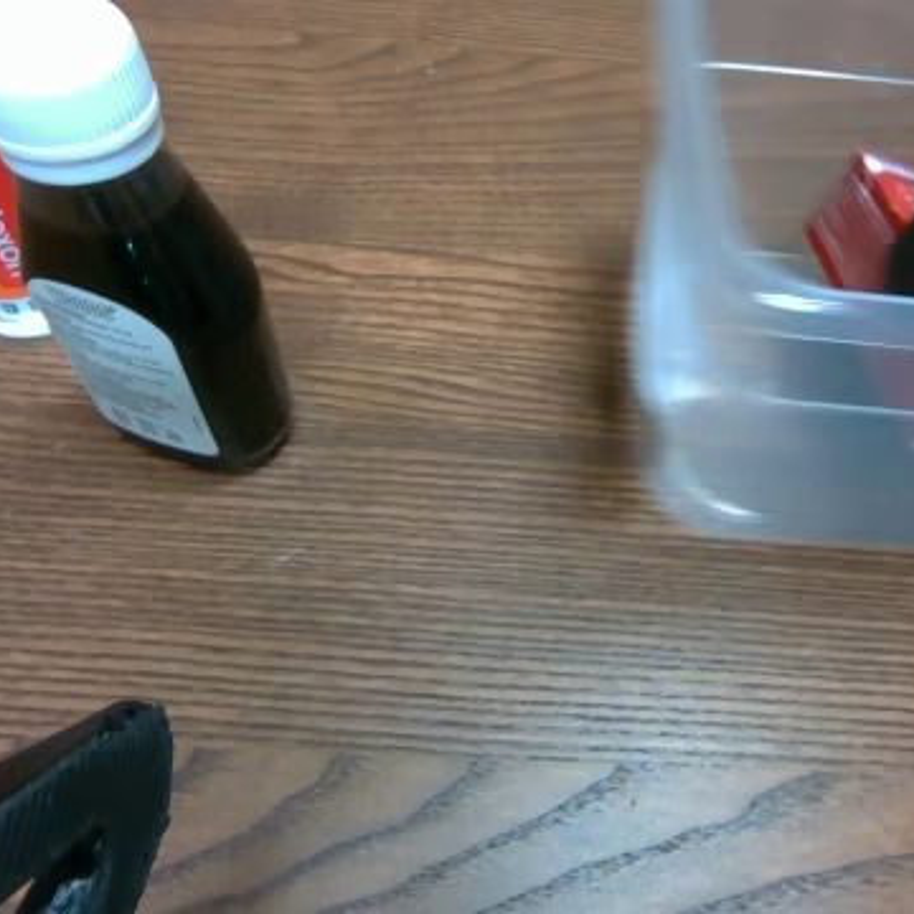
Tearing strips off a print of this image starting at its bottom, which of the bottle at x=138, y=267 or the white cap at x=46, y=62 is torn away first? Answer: the bottle
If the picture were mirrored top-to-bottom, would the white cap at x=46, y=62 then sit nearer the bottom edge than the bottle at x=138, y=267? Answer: yes
